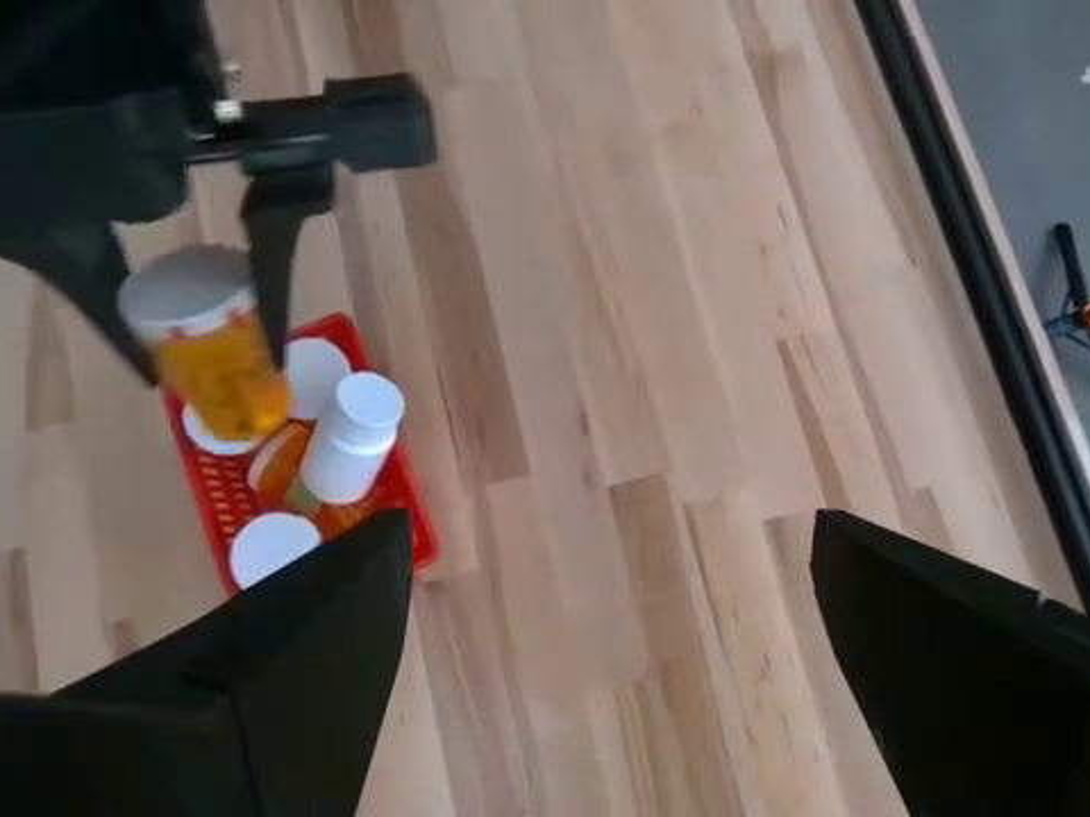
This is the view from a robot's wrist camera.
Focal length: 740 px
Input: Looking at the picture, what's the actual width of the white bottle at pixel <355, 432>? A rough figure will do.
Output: 40 millimetres
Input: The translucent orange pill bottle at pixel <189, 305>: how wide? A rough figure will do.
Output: 39 millimetres
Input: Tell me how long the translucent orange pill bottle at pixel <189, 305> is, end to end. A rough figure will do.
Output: 76 millimetres
